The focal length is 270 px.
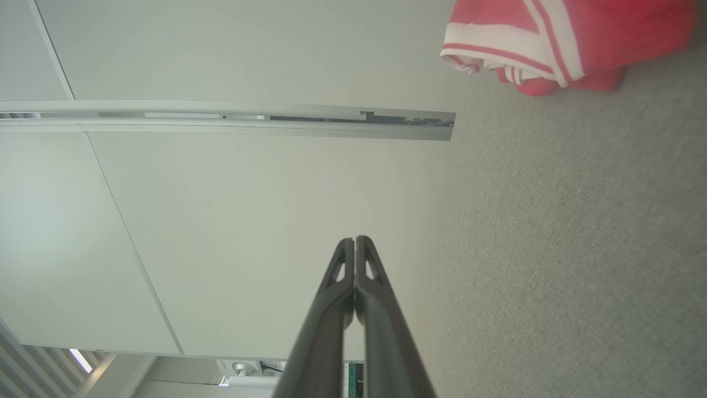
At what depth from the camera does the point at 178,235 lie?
0.882 metres

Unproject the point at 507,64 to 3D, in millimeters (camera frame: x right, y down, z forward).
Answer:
(101, -102, 175)

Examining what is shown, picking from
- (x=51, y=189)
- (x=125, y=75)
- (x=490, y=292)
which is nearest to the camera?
(x=490, y=292)

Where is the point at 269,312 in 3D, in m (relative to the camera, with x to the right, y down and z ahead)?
(-0.312, 0.345, 1.026)

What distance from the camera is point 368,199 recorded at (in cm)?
79.5

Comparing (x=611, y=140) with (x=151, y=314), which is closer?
(x=611, y=140)

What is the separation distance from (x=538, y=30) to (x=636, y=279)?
0.455 ft

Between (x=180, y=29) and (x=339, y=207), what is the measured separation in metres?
0.571

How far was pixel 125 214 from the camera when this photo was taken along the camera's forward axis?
852 millimetres

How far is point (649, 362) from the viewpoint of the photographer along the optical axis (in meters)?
0.120

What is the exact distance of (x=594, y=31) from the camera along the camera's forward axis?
117 mm

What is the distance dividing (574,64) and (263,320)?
3.690 ft

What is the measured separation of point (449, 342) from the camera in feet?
1.137

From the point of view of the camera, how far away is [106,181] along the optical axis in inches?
31.32

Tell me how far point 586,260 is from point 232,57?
757mm

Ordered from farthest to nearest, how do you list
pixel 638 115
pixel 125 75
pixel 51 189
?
pixel 51 189, pixel 125 75, pixel 638 115

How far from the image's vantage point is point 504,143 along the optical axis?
239 mm

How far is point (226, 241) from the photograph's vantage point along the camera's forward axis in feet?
2.905

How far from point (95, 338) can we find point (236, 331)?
0.662m

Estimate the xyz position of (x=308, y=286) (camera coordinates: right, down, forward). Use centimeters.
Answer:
(-15.5, 23.0, 95.8)

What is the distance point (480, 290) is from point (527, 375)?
8.5cm

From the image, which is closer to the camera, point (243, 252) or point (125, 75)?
point (125, 75)

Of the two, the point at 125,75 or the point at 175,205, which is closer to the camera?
the point at 125,75
